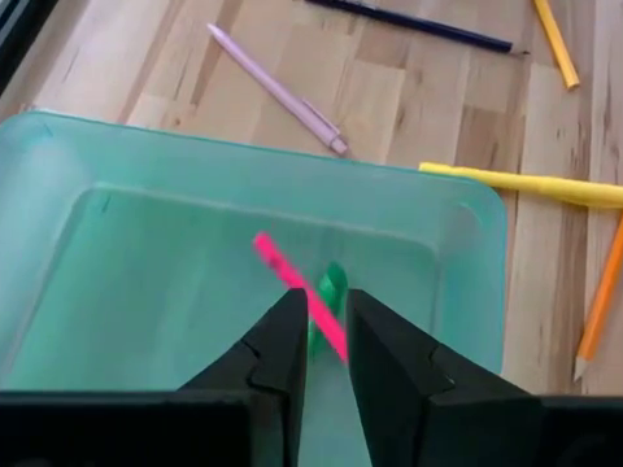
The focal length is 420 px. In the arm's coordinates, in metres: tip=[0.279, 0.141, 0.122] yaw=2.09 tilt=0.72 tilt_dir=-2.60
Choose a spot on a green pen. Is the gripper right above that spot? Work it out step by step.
Green pen: pixel (330, 288)
Where the gripper would land: (319, 359)
Offset right in the picture: about 0.006 m
Offset up in the picture: about 0.037 m
Picture right, in the arm's axes = (cos(yaw), sin(yaw)) = (cos(2.09), sin(2.09)) = (-0.496, 0.868)
Picture up, in the arm's axes = (-sin(yaw), cos(yaw)) = (-0.868, -0.496)
Move = offset right * picture right + offset up * picture up = 0.006 * (-0.496, 0.868) + 0.037 * (-0.868, -0.496) = (-0.035, -0.013) m
New position = tip + move = (0.279, 0.141) + (-0.035, -0.013) = (0.244, 0.128) m
Distance to move = sqrt((-0.035)^2 + (-0.013)^2) = 0.037 m
Lined up (within 0.02 m)? 0.037 >= 0.02, so no
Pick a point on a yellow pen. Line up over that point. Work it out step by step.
Yellow pen: pixel (536, 188)
Where the gripper would land: (319, 359)
Offset right in the picture: about 0.137 m
Offset up in the picture: about 0.100 m
Picture right, in the arm's axes = (cos(yaw), sin(yaw)) = (cos(2.09), sin(2.09)) = (-0.496, 0.868)
Picture up, in the arm's axes = (-sin(yaw), cos(yaw)) = (-0.868, -0.496)
Move = offset right * picture right + offset up * picture up = 0.137 * (-0.496, 0.868) + 0.100 * (-0.868, -0.496) = (-0.155, 0.069) m
New position = tip + move = (0.279, 0.141) + (-0.155, 0.069) = (0.124, 0.210) m
Distance to move = sqrt((-0.155)^2 + 0.069^2) = 0.170 m
Lined up before the move (within 0.02 m)? 0.170 >= 0.02, so no
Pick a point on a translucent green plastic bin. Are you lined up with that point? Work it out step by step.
Translucent green plastic bin: pixel (72, 155)
Where the gripper would land: (319, 359)
Offset right in the picture: about -0.145 m
Offset up in the picture: about 0.113 m
Picture right, in the arm's axes = (cos(yaw), sin(yaw)) = (cos(2.09), sin(2.09)) = (-0.496, 0.868)
Picture up, in the arm's axes = (-sin(yaw), cos(yaw)) = (-0.868, -0.496)
Move = offset right * picture right + offset up * picture up = -0.145 * (-0.496, 0.868) + 0.113 * (-0.868, -0.496) = (-0.026, -0.182) m
New position = tip + move = (0.279, 0.141) + (-0.026, -0.182) = (0.253, -0.041) m
Distance to move = sqrt((-0.026)^2 + (-0.182)^2) = 0.184 m
Lined up (within 0.02 m)? 0.184 >= 0.02, so no
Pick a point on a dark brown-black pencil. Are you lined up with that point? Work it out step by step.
Dark brown-black pencil: pixel (415, 21)
Where the gripper would land: (319, 359)
Offset right in the picture: about 0.077 m
Offset up in the picture: about 0.244 m
Picture right, in the arm's axes = (cos(yaw), sin(yaw)) = (cos(2.09), sin(2.09)) = (-0.496, 0.868)
Picture up, in the arm's axes = (-sin(yaw), cos(yaw)) = (-0.868, -0.496)
Move = offset right * picture right + offset up * picture up = 0.077 * (-0.496, 0.868) + 0.244 * (-0.868, -0.496) = (-0.250, -0.054) m
New position = tip + move = (0.279, 0.141) + (-0.250, -0.054) = (0.029, 0.087) m
Distance to move = sqrt((-0.250)^2 + (-0.054)^2) = 0.256 m
Lined up (within 0.02 m)? 0.256 >= 0.02, so no
